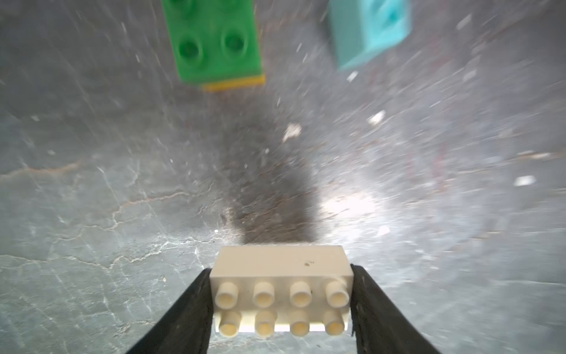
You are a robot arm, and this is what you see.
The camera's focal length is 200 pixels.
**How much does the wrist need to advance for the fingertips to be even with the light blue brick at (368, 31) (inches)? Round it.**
1 inch.

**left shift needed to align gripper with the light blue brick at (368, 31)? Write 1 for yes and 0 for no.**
0

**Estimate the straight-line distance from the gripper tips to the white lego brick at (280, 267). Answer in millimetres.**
12 millimetres.

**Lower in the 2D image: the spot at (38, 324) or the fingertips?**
In the 2D image, the spot at (38, 324) appears lower than the fingertips.

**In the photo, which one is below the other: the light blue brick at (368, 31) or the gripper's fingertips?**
The gripper's fingertips appear below the light blue brick at (368, 31) in the photo.

